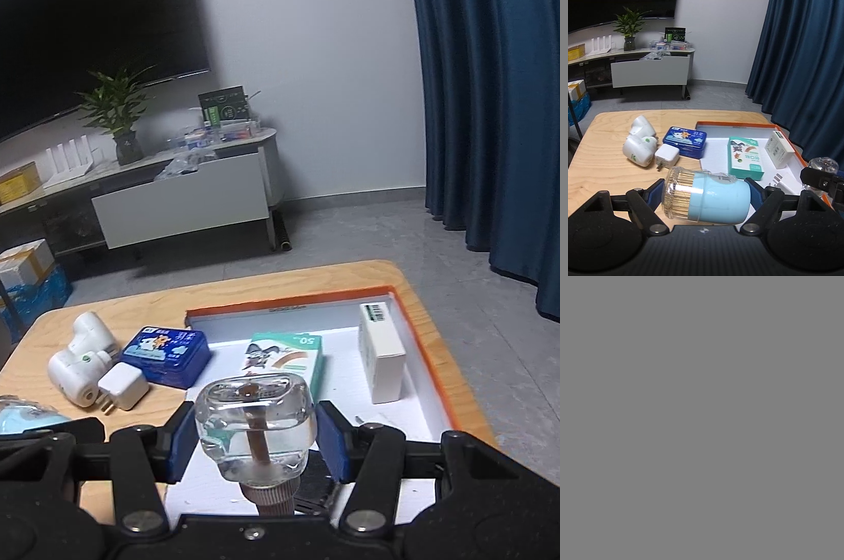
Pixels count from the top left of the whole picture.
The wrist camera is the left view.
> Depth to the orange-rimmed white tray at (x=416, y=341), please. I need it in centimetres. Number only.
32.7
> Is it point (x=272, y=30) or the dark blue curtain at (x=559, y=139) that's closer to the camera?
dark blue curtain at (x=559, y=139)
> Give me the range from the camera to point (x=533, y=235). I need it in centimetres. Number only.
99.6
